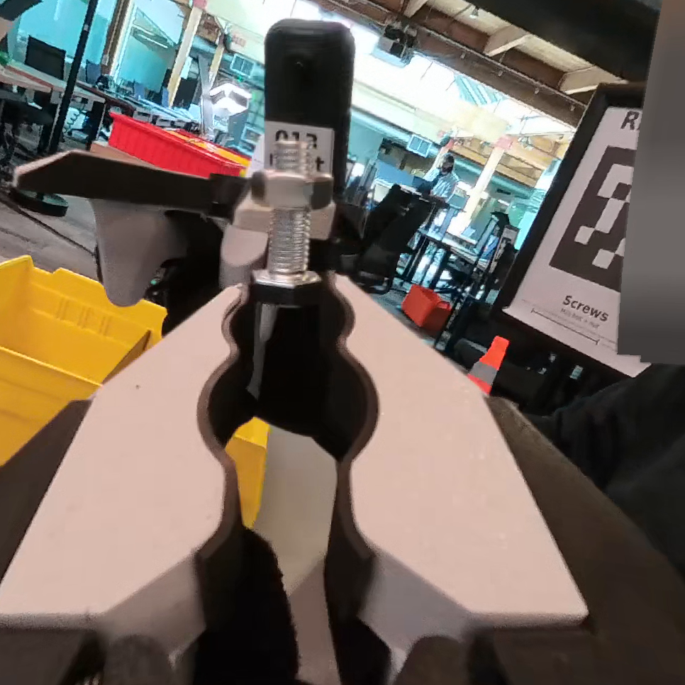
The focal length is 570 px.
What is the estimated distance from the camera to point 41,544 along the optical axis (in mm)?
67

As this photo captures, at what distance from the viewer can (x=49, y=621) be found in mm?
60

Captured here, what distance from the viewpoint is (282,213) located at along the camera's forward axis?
0.125 meters

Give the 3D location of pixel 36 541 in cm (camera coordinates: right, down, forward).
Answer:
(-3.8, 2.5, 6.7)

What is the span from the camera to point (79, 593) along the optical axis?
62mm

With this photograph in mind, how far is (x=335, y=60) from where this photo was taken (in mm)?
276

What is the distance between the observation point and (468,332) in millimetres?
3495

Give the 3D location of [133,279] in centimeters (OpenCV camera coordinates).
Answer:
(-9.1, -2.8, 23.8)

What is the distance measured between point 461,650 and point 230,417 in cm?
5.9

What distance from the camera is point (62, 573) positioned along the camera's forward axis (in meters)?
0.064

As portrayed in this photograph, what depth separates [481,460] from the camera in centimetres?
8.5

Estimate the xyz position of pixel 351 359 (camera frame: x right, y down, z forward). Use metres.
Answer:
(0.001, 0.003, 0.104)

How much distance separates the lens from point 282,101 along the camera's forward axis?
11.35 inches
